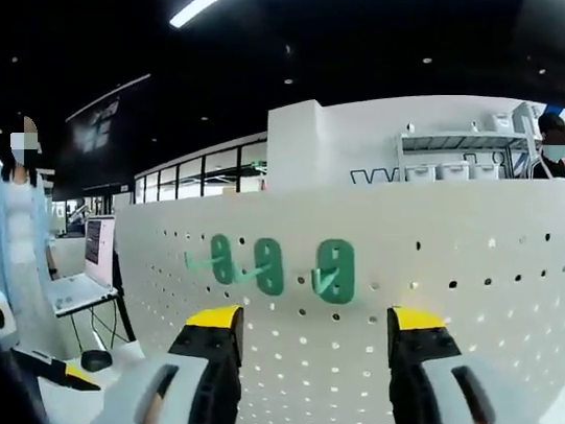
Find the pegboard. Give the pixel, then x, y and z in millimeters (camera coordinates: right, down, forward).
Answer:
(487, 295), at (126, 55, 86)

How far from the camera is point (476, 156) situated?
69.52 inches

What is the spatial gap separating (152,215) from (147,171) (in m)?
6.598

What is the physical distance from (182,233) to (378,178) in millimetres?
2510

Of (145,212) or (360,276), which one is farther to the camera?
(145,212)

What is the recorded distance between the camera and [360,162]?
248.9 cm

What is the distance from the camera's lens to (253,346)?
178 millimetres

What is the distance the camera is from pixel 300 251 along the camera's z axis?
0.497 feet

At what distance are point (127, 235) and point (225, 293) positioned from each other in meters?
0.258

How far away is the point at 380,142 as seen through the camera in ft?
7.703

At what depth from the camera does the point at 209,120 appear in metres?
3.361

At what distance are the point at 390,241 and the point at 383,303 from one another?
4.1 cm

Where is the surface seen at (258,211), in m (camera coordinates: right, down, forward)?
(-0.018, 0.000, 0.169)

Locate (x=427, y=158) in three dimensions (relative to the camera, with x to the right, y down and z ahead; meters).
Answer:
(1.649, -0.620, 2.081)

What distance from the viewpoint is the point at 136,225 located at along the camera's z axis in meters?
0.296

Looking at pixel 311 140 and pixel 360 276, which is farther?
pixel 311 140

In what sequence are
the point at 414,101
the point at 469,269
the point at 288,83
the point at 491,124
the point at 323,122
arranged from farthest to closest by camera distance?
the point at 323,122 > the point at 288,83 > the point at 414,101 > the point at 491,124 > the point at 469,269

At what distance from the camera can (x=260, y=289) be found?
16.9 centimetres
